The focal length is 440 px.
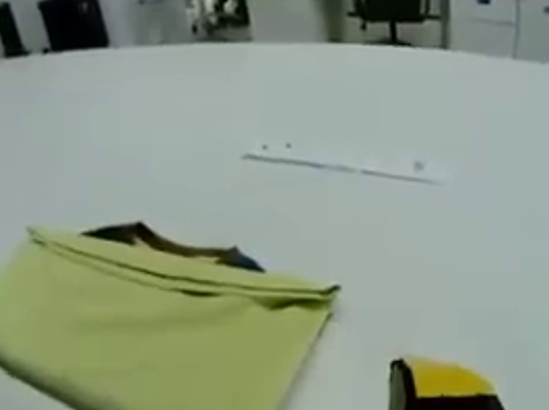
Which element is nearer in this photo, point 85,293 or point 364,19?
point 85,293

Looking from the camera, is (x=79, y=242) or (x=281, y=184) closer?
(x=79, y=242)

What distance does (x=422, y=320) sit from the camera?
0.375 metres

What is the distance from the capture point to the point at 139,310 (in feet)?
1.282

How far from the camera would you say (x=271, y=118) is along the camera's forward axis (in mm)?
740

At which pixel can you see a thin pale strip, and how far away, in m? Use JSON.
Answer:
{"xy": [341, 163], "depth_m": 0.604}

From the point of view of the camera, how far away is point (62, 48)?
2.600 m

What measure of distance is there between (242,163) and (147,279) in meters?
0.254

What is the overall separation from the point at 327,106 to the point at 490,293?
0.476 m

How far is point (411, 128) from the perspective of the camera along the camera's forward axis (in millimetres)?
677

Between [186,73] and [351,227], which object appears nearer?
[351,227]

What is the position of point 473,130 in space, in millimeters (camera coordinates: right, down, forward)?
(332, -110, 656)

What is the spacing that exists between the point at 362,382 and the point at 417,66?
30.59 inches

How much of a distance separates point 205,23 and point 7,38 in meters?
1.766

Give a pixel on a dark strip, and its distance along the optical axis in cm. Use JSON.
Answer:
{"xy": [159, 240], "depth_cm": 47.7}

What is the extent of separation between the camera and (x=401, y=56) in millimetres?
979

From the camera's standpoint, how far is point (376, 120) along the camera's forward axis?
0.710 meters

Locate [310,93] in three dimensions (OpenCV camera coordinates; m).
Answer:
(0.075, -0.208, 0.820)

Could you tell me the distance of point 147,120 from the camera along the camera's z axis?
0.780m
